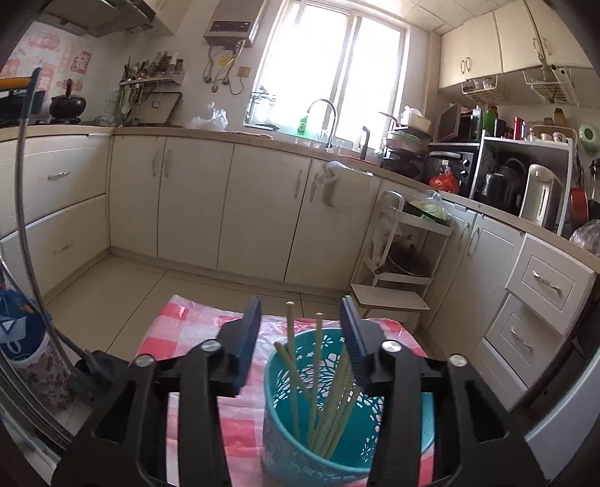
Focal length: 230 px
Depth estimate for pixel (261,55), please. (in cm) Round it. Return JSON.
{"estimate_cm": 125}
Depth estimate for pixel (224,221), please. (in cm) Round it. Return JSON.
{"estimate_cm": 111}
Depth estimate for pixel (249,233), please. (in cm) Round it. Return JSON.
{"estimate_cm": 115}
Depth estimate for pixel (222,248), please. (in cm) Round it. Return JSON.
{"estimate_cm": 117}
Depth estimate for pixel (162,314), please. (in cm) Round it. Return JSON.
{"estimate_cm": 33}
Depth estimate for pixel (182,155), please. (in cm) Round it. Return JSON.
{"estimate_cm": 97}
